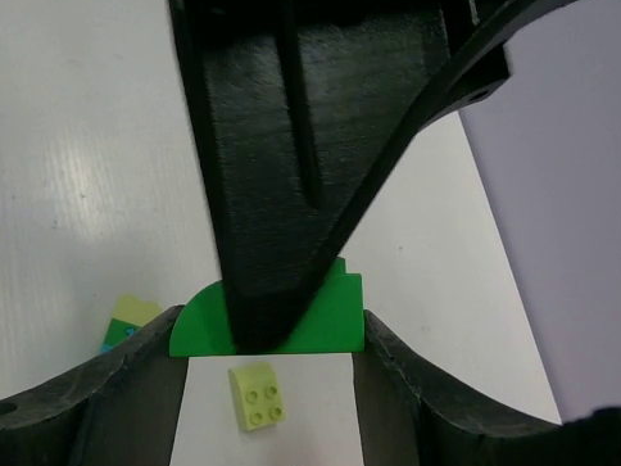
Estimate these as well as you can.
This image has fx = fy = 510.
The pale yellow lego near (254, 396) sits 14.6 inches from the camera.
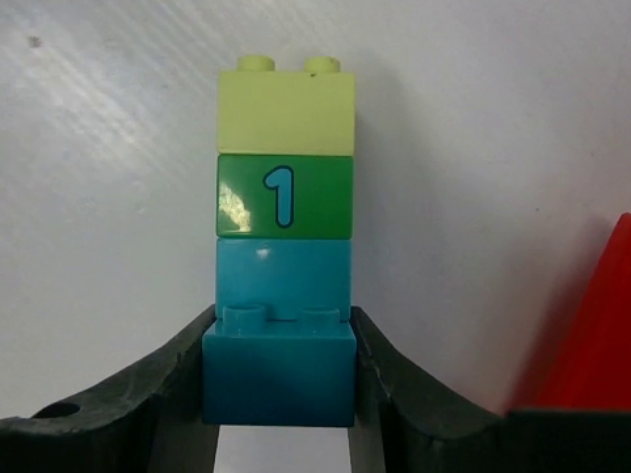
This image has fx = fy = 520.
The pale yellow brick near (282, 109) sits 4.6 inches from the camera.
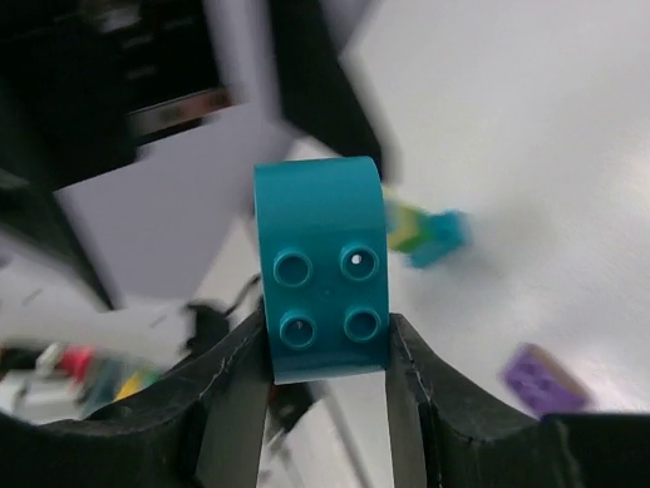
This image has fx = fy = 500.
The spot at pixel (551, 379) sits 13.3 inches from the camera.
